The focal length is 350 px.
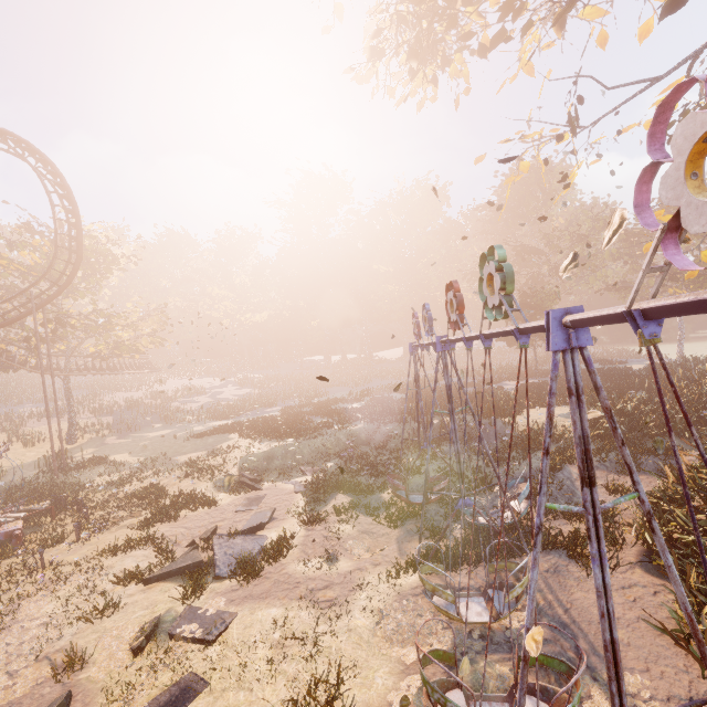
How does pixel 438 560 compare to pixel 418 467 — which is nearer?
pixel 438 560

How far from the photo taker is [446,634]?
7723mm

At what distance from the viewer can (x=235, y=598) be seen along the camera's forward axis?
953cm

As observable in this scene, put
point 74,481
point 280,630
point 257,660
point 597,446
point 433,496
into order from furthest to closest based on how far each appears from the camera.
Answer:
point 74,481
point 597,446
point 433,496
point 280,630
point 257,660

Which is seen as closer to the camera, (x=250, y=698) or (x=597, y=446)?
(x=250, y=698)

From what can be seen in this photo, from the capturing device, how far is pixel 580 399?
12.0 feet

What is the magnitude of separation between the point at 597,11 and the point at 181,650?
25.3 metres

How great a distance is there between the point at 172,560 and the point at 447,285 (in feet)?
39.9

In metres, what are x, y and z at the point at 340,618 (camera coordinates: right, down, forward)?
(-0.29, 6.12, 8.18)

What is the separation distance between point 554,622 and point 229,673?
684 centimetres

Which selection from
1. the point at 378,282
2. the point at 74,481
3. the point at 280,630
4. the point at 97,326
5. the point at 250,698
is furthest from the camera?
the point at 378,282

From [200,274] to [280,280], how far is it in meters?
15.2

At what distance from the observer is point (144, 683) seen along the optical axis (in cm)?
721

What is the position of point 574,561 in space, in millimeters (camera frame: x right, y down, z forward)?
(5761, 5417, 9195)

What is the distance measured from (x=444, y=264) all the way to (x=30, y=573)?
62.4 m

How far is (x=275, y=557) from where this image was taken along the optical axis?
1086 cm

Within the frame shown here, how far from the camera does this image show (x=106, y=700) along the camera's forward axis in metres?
6.89

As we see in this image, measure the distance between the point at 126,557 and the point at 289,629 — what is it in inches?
288

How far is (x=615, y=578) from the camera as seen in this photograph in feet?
27.5

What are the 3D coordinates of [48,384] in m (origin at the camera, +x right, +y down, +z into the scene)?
(-46.47, 4.79, 53.78)

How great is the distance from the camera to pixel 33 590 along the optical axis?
10641 millimetres

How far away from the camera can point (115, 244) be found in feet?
115
